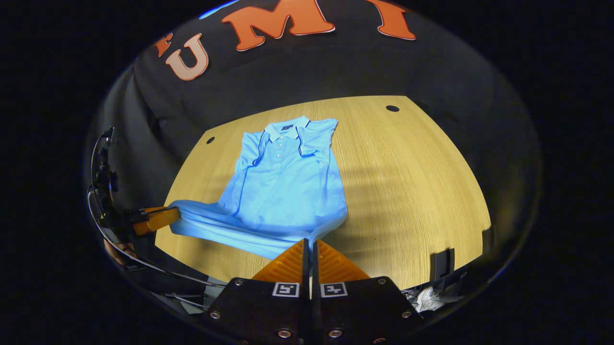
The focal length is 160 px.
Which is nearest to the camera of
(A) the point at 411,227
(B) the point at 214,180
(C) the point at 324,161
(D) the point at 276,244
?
(D) the point at 276,244

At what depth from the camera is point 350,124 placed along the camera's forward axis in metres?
0.450

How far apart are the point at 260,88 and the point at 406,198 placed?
0.665 m

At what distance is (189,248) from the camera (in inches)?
11.41

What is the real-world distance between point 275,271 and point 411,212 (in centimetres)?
28.0

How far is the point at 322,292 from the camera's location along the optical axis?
0.199ft

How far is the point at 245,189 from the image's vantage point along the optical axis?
368 mm

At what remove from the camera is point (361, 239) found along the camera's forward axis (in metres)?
0.244

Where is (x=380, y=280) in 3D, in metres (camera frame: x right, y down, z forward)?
(0.043, 0.070, 0.063)

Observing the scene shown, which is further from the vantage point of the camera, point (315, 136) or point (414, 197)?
point (315, 136)

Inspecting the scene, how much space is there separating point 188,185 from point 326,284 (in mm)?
609

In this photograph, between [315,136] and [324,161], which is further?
[315,136]

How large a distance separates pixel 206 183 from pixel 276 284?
48.6cm

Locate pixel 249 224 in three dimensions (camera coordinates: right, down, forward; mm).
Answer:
(-127, 118, 303)

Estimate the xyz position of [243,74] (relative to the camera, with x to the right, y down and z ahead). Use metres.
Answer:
(-0.250, -0.455, 0.434)

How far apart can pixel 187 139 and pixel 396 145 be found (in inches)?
37.10

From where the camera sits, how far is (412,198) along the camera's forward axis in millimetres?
265

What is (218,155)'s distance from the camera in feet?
1.685

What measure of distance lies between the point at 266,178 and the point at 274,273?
311 millimetres

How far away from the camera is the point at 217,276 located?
9.23 inches

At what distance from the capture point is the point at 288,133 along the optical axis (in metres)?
0.475

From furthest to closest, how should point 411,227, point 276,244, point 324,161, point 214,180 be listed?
point 214,180
point 324,161
point 411,227
point 276,244

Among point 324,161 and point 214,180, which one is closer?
point 324,161
